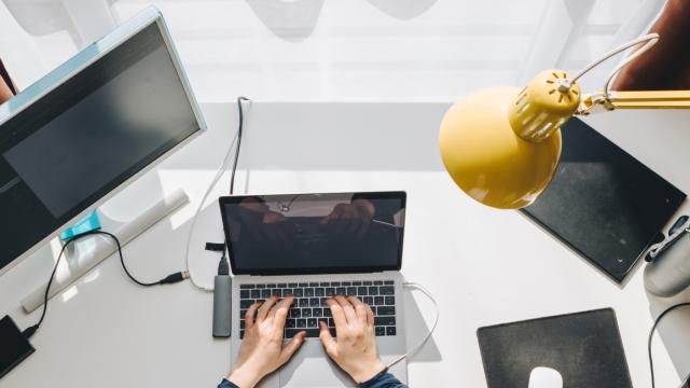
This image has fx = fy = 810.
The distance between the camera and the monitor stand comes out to 4.5 feet.
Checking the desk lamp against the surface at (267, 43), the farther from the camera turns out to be the surface at (267, 43).
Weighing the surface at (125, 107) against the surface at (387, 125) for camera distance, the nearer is the surface at (125, 107).
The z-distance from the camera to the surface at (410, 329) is 4.4 feet.
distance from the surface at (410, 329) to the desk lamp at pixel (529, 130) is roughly 1.6 feet
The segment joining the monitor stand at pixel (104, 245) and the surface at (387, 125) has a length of 1.8 feet.
